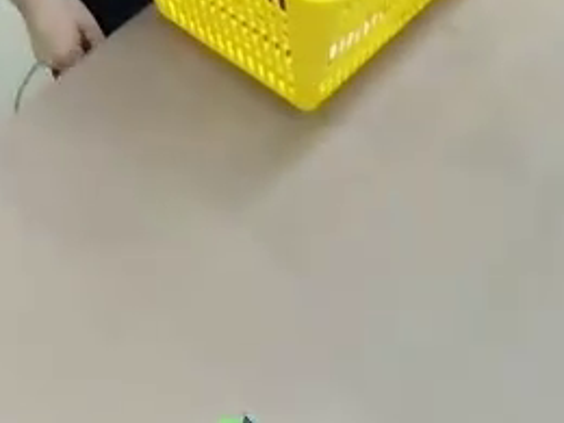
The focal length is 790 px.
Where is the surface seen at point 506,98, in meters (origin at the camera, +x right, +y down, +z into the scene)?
(0.205, -0.104, 0.694)

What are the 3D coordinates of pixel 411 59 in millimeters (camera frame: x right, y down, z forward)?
(118, -142, 715)

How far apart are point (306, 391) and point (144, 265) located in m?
0.161

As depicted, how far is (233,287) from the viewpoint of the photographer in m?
0.604

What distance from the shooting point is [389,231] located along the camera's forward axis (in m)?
0.628

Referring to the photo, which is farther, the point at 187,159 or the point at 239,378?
the point at 187,159

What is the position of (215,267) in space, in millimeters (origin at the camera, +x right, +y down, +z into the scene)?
(-52, 44, 611)

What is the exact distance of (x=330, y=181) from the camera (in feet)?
2.136

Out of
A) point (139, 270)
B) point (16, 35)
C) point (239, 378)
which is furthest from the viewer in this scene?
point (16, 35)

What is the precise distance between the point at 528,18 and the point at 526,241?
0.847 ft

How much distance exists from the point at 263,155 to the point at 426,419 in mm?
257

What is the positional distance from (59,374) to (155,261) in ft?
0.381

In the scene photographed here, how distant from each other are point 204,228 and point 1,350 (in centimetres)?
18.9

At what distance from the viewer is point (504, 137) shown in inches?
26.56

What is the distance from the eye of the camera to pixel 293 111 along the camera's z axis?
685 millimetres

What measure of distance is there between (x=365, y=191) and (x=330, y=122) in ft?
0.245

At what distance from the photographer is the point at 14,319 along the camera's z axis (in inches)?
23.16

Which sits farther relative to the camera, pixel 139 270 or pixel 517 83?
pixel 517 83

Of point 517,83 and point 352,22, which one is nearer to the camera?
point 352,22

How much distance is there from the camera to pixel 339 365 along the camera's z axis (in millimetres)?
572

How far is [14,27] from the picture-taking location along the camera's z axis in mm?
1931

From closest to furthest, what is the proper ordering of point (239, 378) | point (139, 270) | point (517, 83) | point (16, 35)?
1. point (239, 378)
2. point (139, 270)
3. point (517, 83)
4. point (16, 35)

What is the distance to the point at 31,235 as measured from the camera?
0.624m
